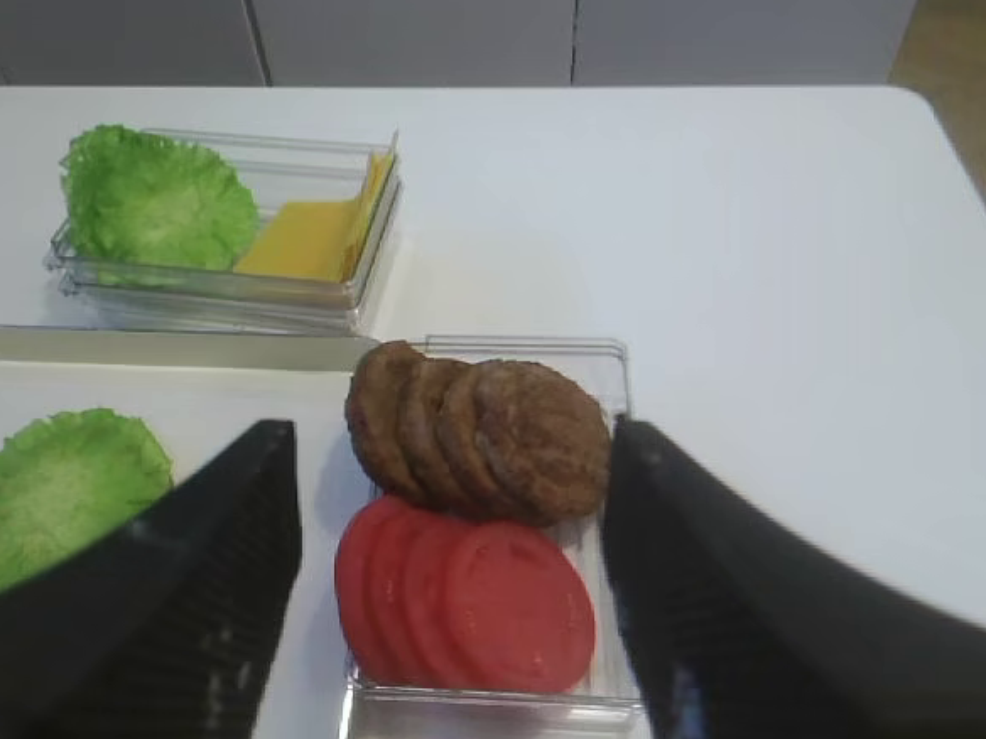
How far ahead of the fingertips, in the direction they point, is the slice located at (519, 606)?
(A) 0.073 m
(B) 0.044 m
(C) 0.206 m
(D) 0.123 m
C

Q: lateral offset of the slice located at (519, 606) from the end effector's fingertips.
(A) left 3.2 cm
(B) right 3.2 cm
B

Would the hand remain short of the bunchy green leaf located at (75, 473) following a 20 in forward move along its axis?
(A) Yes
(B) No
B

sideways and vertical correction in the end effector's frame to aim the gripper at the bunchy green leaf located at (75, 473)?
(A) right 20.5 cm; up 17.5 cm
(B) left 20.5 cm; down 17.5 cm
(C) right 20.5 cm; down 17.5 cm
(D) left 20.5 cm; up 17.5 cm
B

